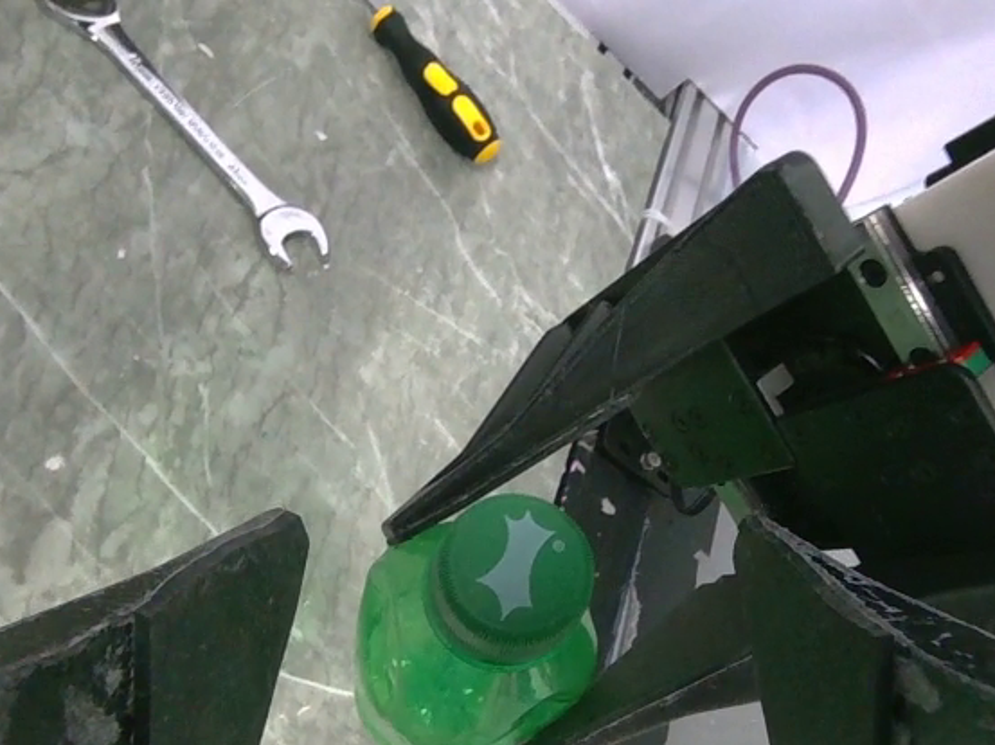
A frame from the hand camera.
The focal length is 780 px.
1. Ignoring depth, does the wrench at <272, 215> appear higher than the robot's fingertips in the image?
yes
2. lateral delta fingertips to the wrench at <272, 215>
left by 133 millimetres
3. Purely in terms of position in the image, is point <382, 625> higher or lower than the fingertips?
lower
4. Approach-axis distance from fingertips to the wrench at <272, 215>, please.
244 millimetres
